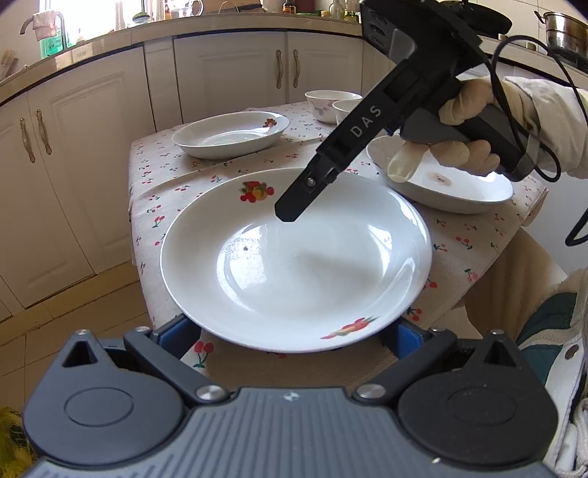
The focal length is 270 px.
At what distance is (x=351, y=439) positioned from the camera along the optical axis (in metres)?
0.04

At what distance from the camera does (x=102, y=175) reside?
2.158 ft

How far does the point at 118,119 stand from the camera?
60.2 cm

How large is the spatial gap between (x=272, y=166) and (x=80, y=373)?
310 millimetres

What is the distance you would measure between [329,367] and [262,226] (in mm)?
128

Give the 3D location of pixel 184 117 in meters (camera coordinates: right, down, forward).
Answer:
(-0.324, -0.392, 0.719)

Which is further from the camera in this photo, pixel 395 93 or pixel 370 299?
pixel 370 299

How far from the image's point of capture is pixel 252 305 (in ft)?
0.53

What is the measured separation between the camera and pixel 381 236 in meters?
0.19

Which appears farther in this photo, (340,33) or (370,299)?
(340,33)

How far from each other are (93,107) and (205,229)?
0.69m

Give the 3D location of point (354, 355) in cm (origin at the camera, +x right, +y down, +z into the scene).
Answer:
(3.5, 5.9, 13.9)

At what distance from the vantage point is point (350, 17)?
3.069 feet

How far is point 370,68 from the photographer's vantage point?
0.92 metres

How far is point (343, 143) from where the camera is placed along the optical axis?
5.35 inches

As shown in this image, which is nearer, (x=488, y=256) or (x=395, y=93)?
(x=395, y=93)

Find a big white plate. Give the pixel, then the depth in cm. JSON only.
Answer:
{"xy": [294, 265], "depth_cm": 19.0}

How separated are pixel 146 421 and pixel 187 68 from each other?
2.800 ft
